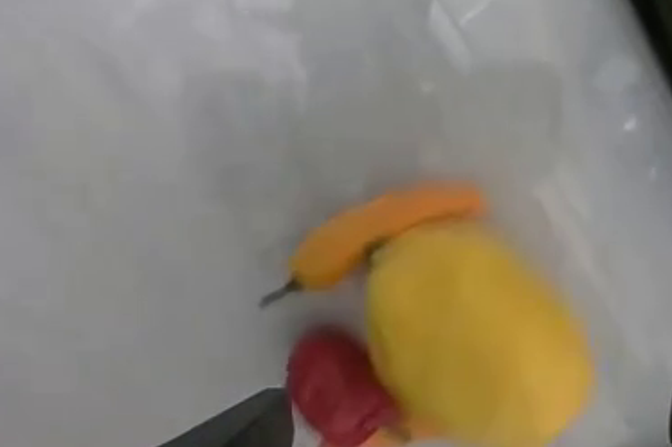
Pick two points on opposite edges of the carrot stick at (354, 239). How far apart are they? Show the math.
True span ≈ 5.5 cm
Edge pixels: (288, 271), (468, 185)
Span in pixels = √((468 − 288)² + (271 − 185)²) = 199 px
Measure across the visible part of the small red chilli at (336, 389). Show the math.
True span ≈ 3.7 cm
Edge pixels: (303, 335), (368, 439)
Span in pixels = √((368 − 303)² + (439 − 335)²) = 123 px
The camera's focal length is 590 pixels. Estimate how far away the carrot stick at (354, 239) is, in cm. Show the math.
Depth = focal length × true span ÷ span in pixels = 590 × 5.5 ÷ 199 = 16.3 cm
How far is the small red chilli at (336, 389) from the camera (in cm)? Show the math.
Depth = focal length × true span ÷ span in pixels = 590 × 3.7 ÷ 123 = 17.7 cm
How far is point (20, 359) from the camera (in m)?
0.173
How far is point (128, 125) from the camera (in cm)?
14.7
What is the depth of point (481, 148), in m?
0.160
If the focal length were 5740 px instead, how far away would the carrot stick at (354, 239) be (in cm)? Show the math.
Depth = focal length × true span ÷ span in pixels = 5740 × 5.5 ÷ 199 = 158.6 cm
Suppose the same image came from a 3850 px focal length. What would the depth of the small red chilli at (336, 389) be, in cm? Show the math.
Depth = focal length × true span ÷ span in pixels = 3850 × 3.7 ÷ 123 = 115.8 cm
